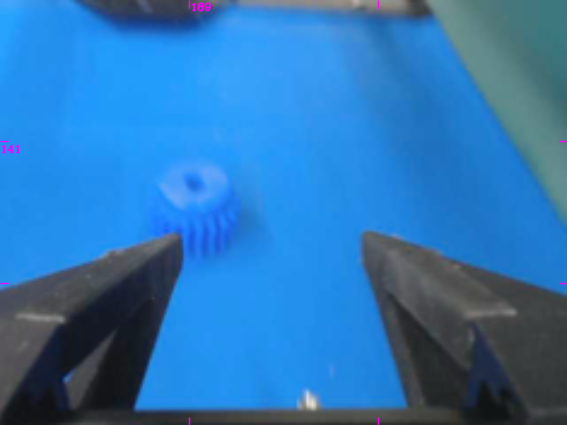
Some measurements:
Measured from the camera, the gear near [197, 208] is 380 millimeters away.
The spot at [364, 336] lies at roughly 375 millimeters from the camera.
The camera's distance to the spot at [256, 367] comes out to 353 millimeters.
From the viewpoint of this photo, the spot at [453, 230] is 447 millimeters away.
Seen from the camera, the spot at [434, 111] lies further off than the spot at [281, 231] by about 125 millimeters.
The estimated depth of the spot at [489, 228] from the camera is 452 millimeters.
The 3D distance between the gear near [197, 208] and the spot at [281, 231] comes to 77 millimeters.
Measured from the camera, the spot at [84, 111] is 494 millimeters away.
